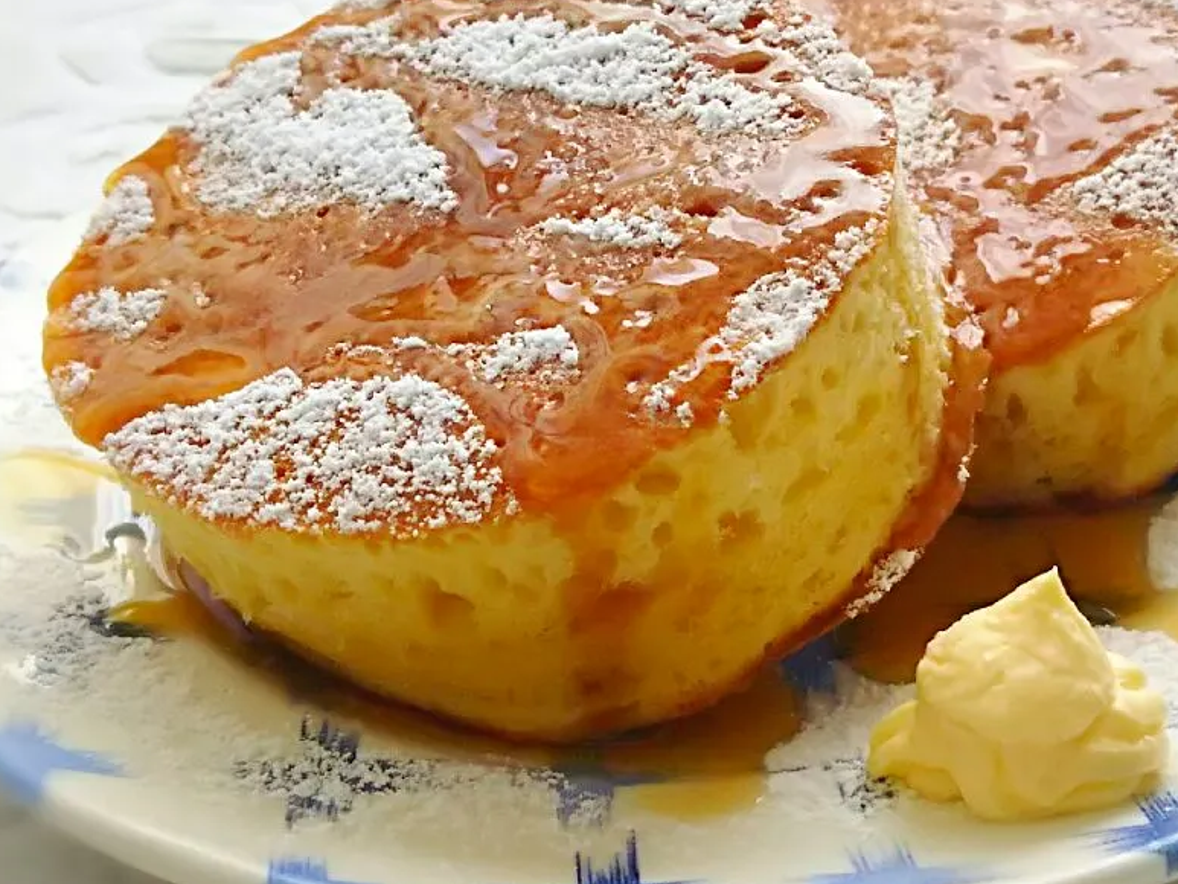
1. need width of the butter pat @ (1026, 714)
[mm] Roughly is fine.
It's about 31 millimetres across.
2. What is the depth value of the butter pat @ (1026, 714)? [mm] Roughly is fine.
307 millimetres, roughly.
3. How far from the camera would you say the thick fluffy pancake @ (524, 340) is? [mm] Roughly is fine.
Around 330 millimetres.
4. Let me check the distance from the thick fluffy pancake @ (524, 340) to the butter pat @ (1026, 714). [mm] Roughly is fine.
72 millimetres
